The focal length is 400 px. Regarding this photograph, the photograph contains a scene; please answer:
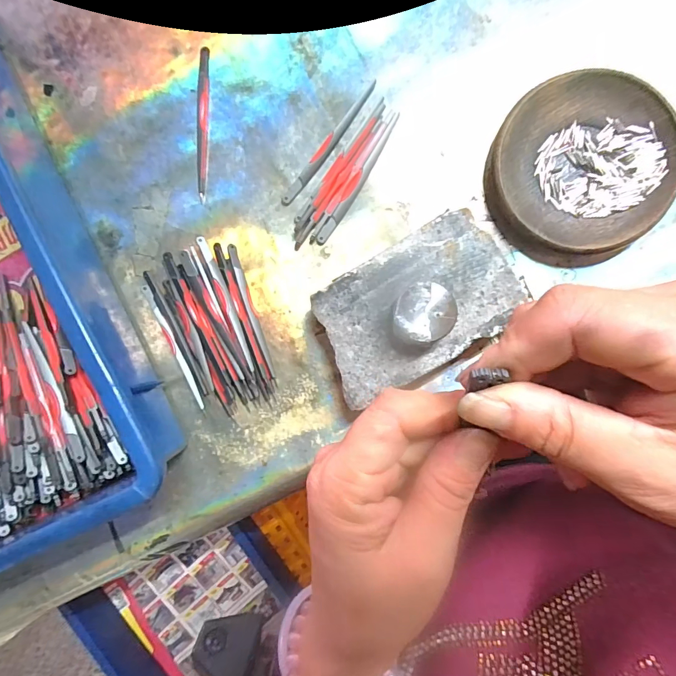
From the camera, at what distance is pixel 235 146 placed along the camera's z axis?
0.29m

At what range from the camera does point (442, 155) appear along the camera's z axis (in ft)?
0.92

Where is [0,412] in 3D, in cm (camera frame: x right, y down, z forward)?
(-23.8, 5.2, 28.1)

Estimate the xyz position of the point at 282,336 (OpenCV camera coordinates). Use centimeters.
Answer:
(-4.1, -0.1, 29.4)

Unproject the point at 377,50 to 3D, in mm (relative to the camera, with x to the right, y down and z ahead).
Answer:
(28, -202, 279)

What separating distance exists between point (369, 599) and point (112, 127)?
1.158 ft

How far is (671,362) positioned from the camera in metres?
0.10

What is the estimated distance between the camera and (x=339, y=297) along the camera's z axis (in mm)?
251

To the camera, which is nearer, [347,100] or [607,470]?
[607,470]

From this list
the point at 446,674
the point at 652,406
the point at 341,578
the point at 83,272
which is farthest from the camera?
the point at 83,272

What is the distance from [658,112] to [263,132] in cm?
26.1

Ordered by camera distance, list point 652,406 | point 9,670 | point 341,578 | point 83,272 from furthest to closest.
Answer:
point 9,670 > point 83,272 > point 341,578 > point 652,406

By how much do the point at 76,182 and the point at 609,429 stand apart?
14.68 inches

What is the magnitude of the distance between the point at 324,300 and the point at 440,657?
20.3 centimetres

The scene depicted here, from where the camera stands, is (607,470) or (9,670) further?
(9,670)

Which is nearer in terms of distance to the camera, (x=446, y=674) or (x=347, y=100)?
(x=446, y=674)

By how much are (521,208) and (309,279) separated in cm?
15.1

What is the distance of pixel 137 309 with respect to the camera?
30.5 centimetres

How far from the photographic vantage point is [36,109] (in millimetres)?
311

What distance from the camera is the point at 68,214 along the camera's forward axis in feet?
0.99

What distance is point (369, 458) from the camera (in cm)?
14.8

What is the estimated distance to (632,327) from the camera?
0.11 metres

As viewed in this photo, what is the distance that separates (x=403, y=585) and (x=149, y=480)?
0.16 m
